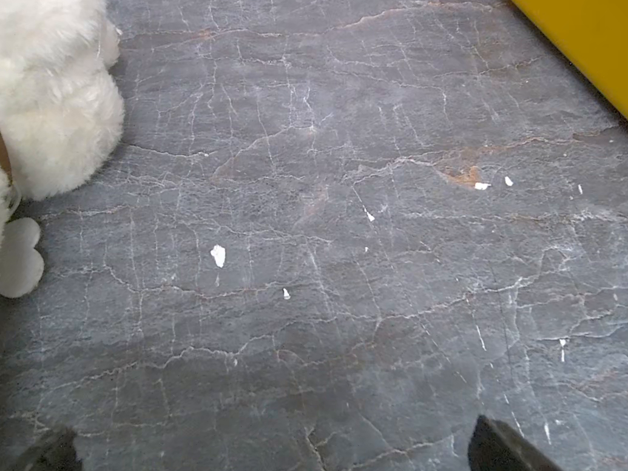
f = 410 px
Depth to the point at (200, 172), please.
Measured from the camera, the point at (200, 172) is 198 mm away.

Identify whichever of the point at (53, 146) and the point at (591, 105) lies farther from the camera.
Between the point at (53, 146) and the point at (591, 105), the greater distance from the camera belongs to the point at (591, 105).

Camera-wise, the point at (594, 158) or the point at (358, 335), which is closer?
Out of the point at (594, 158) and the point at (358, 335), closest to the camera is the point at (358, 335).

Does the gap between the lens and the point at (499, 380) exceed 300 mm?
no

does the camera sit more than 60 mm from the point at (543, 425)
yes

Q: distance between the point at (594, 158) and the point at (543, 425)?
From the point at (594, 158) to the point at (543, 425) it is 133 mm.

